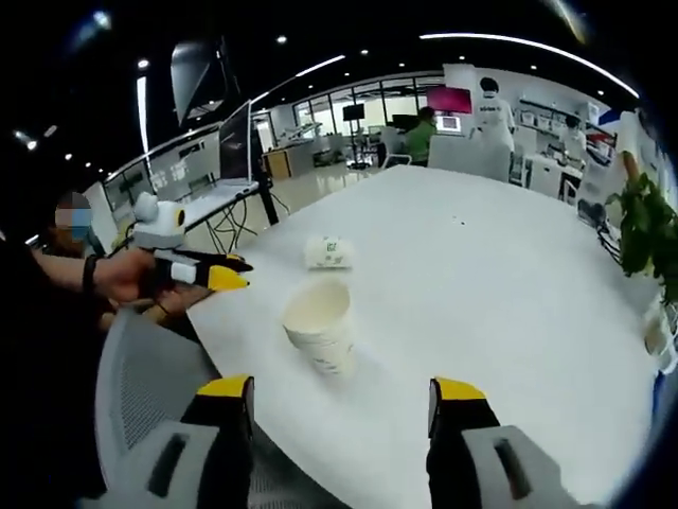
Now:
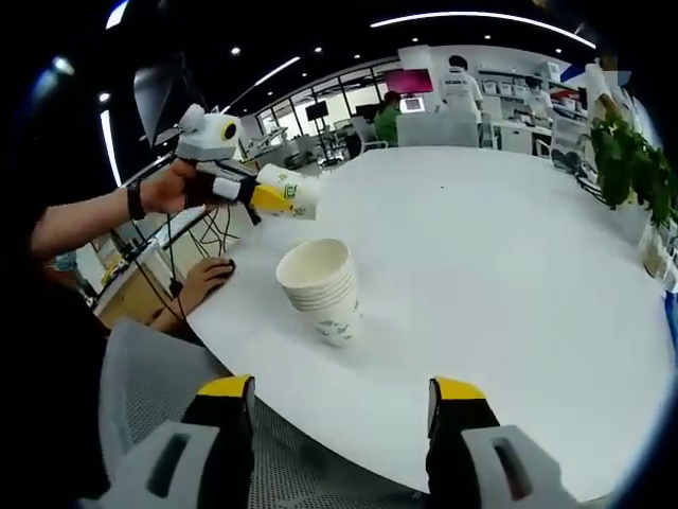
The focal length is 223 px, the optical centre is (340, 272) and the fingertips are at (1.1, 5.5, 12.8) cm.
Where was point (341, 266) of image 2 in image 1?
[340, 318]
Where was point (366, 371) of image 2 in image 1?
[352, 407]
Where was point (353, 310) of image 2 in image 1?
[346, 351]
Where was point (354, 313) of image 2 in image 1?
[347, 354]
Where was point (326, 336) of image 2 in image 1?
[319, 368]
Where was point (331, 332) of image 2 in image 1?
[323, 367]
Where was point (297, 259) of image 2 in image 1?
[300, 302]
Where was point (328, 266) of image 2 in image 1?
[328, 315]
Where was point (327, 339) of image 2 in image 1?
[319, 370]
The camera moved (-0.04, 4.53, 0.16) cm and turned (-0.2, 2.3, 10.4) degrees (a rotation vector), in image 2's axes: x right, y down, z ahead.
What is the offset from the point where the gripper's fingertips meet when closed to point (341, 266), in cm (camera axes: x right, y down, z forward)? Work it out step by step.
Same point in image 1: (340, 318)
Lens distortion: small
With the camera's turn undone = (340, 318) rotated by (0.2, -2.3, -10.4) degrees = (339, 317)
Shift in y = 317 − 266 = 51 px
Pixels from centre = 317 − 272 = 45 px
Depth = (focal length × move down − pixels from centre × move ahead) / shift = (223 × 4.53 − 45 × 0.16) / 51 = (1010.19 − 7.2) / 51 = 1002.99 / 51 = 19.7 cm
Right of the camera = (x − centre x) × depth / focal length = (341 − 340) × 19.7 / 223 = 0.1 cm
Down from the camera = (y − centre y) × depth / focal length = (266 − 272) × 19.7 / 223 = -0.5 cm
From the fingertips = (right, down, depth) − fingertips = (0.1, -0.5, 19.7) − (1.1, 5.5, 12.8) = (-1.0, -6.0, 6.9) cm
Is that point where the fingertips would close? no
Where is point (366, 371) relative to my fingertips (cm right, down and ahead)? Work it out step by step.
Same point in image 1: (352, 407)
Lens distortion: too large to triangulate
Estimated depth ≈ 22.6 cm
Right of the camera ≈ 2.8 cm
Down from the camera ≈ 10.8 cm
From the fingertips = (right, down, depth) − fingertips = (2.8, 10.8, 22.6) − (1.1, 5.5, 12.8) = (1.7, 5.3, 9.8) cm
Is that point where the fingertips would close? no
